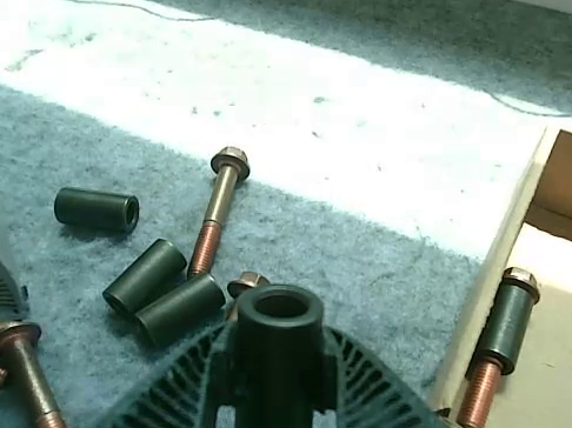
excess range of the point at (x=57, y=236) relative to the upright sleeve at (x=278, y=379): 143 mm
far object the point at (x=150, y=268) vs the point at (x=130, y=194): the point at (x=130, y=194)
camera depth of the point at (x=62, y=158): 291 mm
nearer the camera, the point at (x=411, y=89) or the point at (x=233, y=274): the point at (x=233, y=274)
